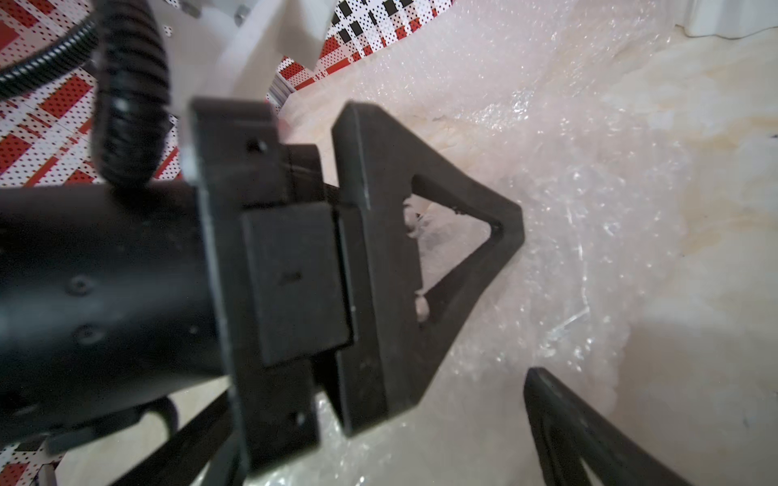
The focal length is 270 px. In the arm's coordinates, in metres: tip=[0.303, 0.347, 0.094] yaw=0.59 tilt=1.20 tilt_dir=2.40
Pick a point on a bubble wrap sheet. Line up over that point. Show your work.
Bubble wrap sheet: at (506, 69)
Going straight down, the gripper lands at: (472, 423)
Offset right in the picture ≈ 0.092 m
Offset up in the picture ≈ 0.287 m
Picture right, in the arm's axes = (cos(yaw), sin(yaw)) = (cos(0.59), sin(0.59)) = (0.831, 0.556)
Picture up, in the arm's axes = (-sin(yaw), cos(yaw)) = (-0.556, 0.831)
Move = offset right × picture right + offset up × picture up = 0.092 × (0.831, 0.556) + 0.287 × (-0.556, 0.831) = (-0.083, 0.290) m
New position = tip + move = (0.303, 0.347) + (-0.083, 0.290) = (0.220, 0.637) m
Distance to move = √((-0.083)² + 0.290²) = 0.302 m
Already lined up (within 0.02 m)? 0.302 ≥ 0.02, so no
